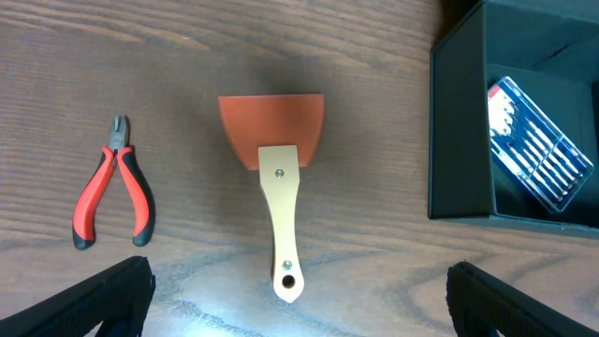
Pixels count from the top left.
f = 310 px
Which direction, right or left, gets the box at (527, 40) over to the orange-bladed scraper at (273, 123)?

left

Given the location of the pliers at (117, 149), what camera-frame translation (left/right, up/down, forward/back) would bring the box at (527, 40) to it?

left 0.369 metres, down 0.107 metres, back 0.040 metres

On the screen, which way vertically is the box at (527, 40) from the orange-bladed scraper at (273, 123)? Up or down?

up

